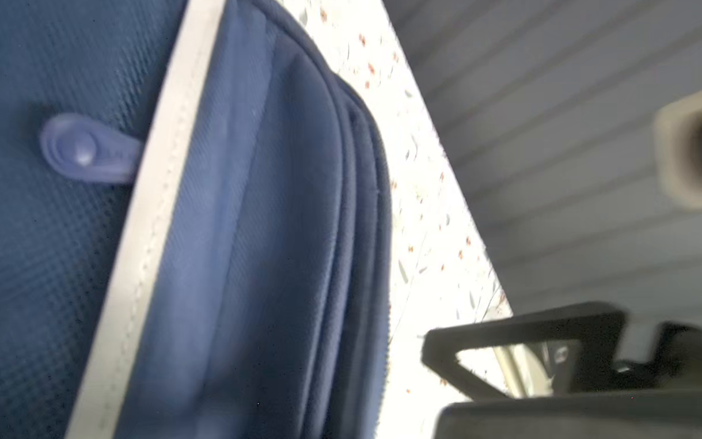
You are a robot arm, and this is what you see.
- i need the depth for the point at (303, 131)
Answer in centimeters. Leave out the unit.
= 11.2
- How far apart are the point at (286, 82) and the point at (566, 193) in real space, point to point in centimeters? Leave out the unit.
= 57.8
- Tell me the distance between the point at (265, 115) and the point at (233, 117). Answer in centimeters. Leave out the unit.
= 1.1
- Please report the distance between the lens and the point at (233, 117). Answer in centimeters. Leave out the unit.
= 10.6
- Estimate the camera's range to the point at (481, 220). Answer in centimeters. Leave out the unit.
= 67.3
